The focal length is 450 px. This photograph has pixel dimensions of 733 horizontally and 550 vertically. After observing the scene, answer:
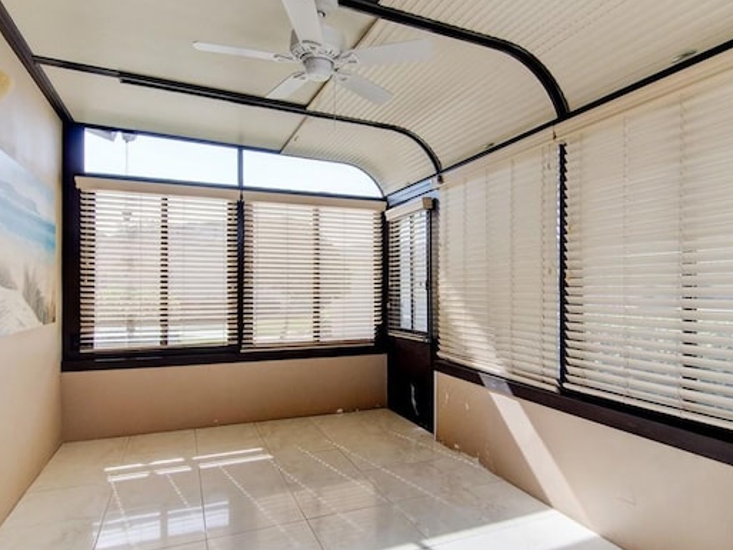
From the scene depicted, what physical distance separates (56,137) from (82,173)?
36 cm

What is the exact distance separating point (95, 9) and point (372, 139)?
7.90 feet

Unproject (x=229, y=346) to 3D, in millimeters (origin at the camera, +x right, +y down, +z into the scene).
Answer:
(-1370, 717, 4552)

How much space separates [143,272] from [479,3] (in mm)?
3571

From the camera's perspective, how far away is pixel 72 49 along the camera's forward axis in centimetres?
282

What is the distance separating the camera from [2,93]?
2192 millimetres

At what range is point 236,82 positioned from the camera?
3.23 meters

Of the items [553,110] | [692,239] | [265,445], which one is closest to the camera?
[692,239]

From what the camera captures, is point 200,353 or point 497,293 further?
point 200,353

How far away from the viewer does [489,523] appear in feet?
8.57

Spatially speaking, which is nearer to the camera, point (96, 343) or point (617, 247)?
point (617, 247)

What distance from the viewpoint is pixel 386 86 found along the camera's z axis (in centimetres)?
321

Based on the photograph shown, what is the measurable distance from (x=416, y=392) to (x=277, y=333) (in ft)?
5.09

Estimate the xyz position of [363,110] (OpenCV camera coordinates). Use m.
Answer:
(-0.02, -1.35, 3.69)

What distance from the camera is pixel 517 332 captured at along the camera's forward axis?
314 centimetres

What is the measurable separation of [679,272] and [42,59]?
154 inches

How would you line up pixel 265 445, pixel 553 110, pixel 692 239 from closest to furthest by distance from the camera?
pixel 692 239 < pixel 553 110 < pixel 265 445

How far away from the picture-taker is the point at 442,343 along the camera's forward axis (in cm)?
402

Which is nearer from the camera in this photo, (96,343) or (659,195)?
(659,195)

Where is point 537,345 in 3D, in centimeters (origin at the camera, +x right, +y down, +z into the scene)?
(115, 47, 296)

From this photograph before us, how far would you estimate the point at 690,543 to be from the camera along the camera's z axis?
2013 mm

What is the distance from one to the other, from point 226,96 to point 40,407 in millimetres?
2695

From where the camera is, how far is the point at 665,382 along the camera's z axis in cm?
217
